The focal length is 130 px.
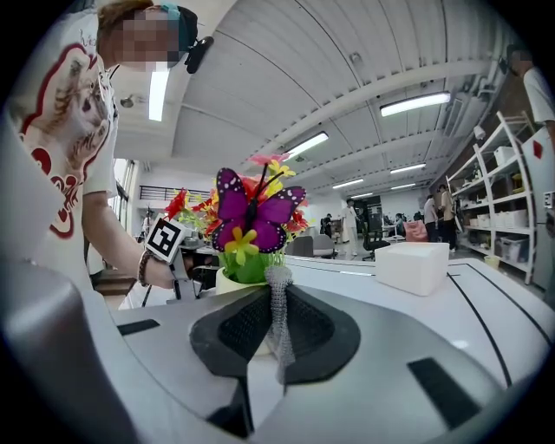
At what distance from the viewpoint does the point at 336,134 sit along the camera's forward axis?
8.340ft

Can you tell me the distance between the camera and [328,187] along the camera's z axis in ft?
16.42

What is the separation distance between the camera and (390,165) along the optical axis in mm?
3746

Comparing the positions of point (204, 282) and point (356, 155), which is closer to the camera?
point (204, 282)

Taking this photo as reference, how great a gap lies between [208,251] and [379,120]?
348.7cm

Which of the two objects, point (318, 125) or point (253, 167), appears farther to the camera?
point (253, 167)

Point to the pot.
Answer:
(226, 281)

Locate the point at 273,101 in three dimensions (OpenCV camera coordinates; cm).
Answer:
(-9.2, -192.3, 166.5)

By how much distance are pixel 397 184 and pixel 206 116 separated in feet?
21.83

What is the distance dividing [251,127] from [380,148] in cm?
326.7

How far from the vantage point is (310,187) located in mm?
5445

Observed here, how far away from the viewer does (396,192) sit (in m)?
4.31

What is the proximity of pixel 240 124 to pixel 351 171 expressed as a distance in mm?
4209

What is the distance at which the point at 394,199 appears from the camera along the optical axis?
14.471 feet

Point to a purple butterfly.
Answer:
(252, 211)

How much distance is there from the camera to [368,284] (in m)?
0.23

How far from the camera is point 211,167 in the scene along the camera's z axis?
355.4 cm

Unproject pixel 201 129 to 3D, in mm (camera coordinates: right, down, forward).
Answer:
(-1525, -1794, 2042)

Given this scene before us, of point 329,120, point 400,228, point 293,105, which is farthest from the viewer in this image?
point 400,228
